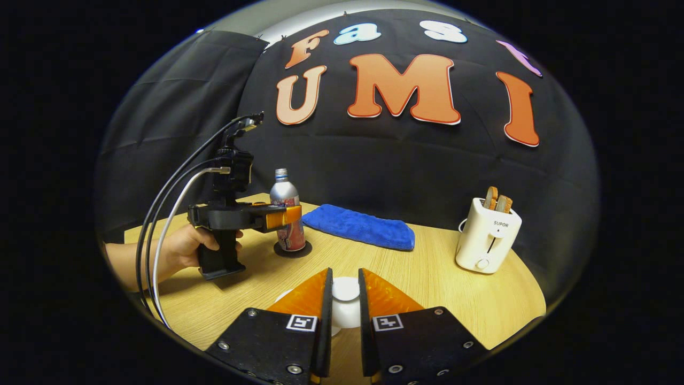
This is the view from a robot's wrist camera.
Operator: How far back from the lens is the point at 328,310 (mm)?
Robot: 84 mm
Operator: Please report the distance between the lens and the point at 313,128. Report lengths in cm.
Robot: 58.7 cm
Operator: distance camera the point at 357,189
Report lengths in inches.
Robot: 23.0 in
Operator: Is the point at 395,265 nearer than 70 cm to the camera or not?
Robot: yes
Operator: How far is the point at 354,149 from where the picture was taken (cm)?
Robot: 54.3 cm
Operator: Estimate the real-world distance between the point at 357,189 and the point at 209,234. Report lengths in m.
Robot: 0.477 m
